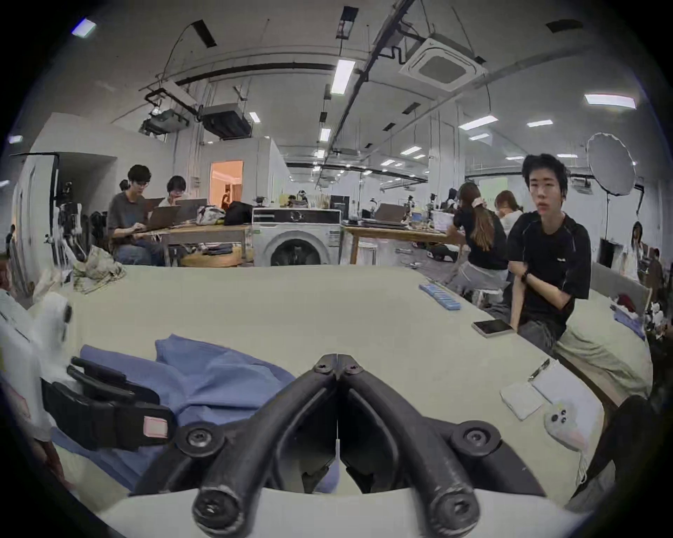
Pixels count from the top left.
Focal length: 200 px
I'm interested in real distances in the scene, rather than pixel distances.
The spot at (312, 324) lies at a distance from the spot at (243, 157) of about 618.5 centimeters.
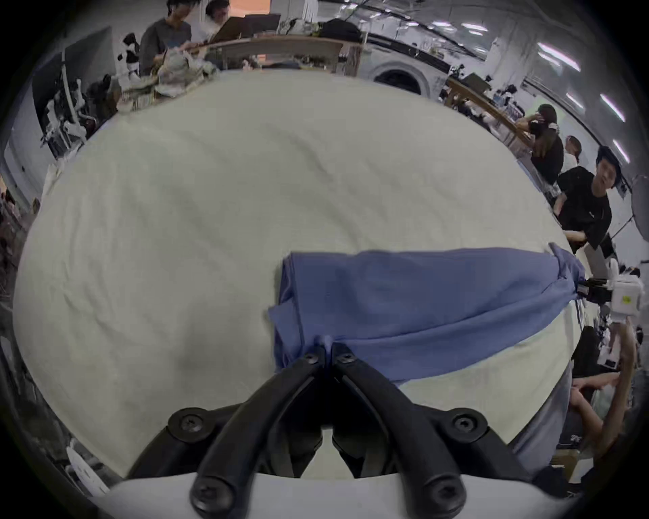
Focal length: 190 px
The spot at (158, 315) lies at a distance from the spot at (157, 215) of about 9.6 centimeters.
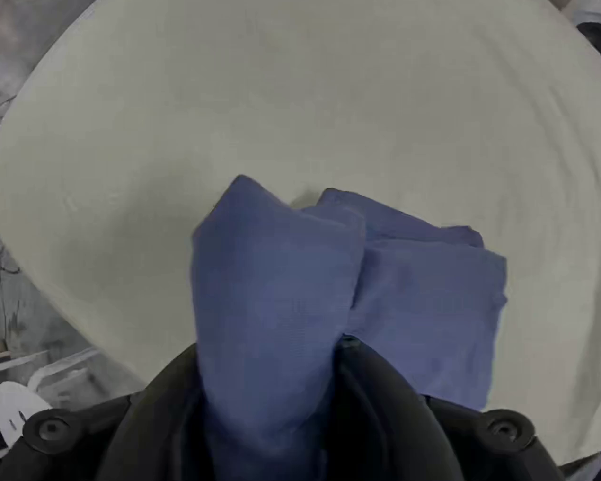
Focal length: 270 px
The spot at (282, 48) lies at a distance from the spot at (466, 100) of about 18.3 centimeters.
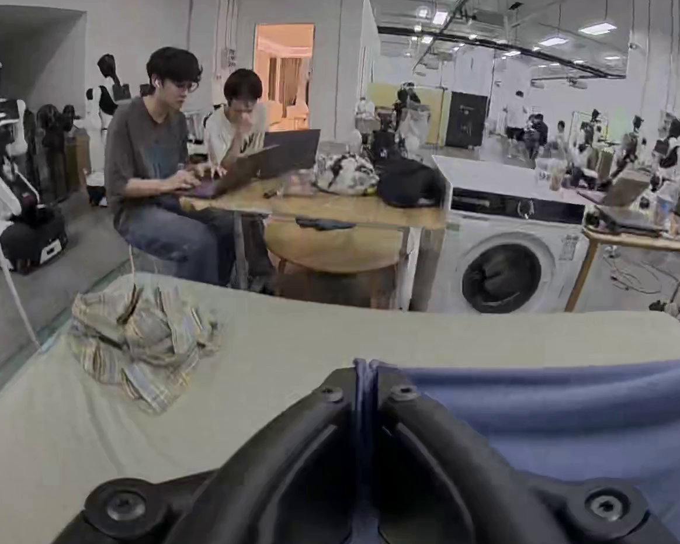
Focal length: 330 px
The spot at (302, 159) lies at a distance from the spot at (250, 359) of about 97.7 centimeters.
